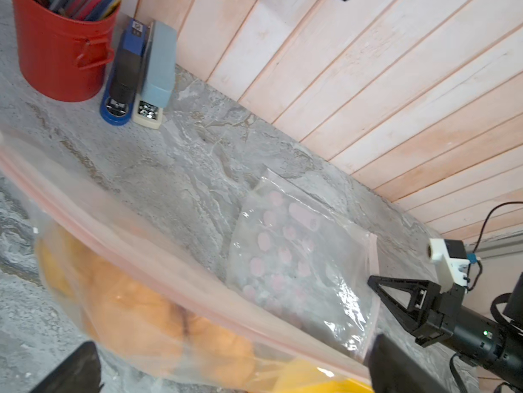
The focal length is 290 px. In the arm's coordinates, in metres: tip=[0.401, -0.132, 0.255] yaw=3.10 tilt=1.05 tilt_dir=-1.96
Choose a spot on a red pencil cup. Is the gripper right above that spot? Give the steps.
Red pencil cup: pixel (64, 47)
Going straight down, the gripper lands at: (108, 349)
Gap right in the image ≈ -0.101 m
Gap up in the image ≈ 0.241 m
Image right, in the arm's axes = (cos(yaw), sin(yaw)) = (cos(3.10), sin(3.10)) = (-0.999, 0.042)
Image up, in the arm's axes = (-sin(yaw), cos(yaw)) = (-0.042, -0.999)
Move = gap right · image right + gap up · image up = -0.101 · (-0.999, 0.042) + 0.241 · (-0.042, -0.999) = (0.091, -0.245) m
Goal = tip + move = (0.401, -0.132) + (0.091, -0.245) = (0.492, -0.377) m
Distance to move = √(0.091² + (-0.245)²) = 0.261 m
Lined up (within 0.02 m)? 0.261 ≥ 0.02, so no
